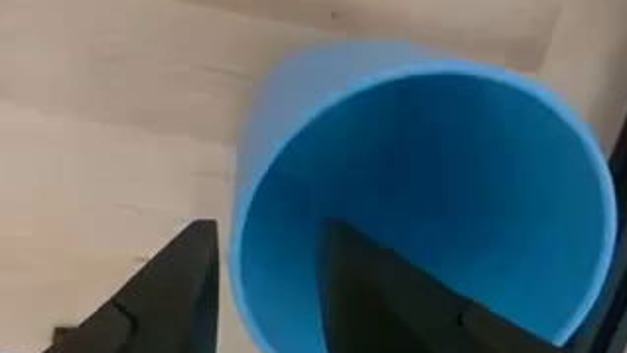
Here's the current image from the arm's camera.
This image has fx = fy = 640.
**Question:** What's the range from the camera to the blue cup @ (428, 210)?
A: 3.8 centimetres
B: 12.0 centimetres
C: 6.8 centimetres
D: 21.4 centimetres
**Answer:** D

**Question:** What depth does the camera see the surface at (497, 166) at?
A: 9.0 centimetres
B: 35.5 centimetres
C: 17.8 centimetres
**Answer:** C

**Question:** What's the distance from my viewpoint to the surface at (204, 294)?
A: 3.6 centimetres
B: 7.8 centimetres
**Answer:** B

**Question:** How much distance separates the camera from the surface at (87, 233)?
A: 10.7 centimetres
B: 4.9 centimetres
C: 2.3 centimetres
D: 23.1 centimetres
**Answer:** D

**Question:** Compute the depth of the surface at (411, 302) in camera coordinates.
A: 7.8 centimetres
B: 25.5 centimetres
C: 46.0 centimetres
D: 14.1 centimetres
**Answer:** A

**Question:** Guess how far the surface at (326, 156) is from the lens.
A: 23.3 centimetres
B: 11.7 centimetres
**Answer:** A

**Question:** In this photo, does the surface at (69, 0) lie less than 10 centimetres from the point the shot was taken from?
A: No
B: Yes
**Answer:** A

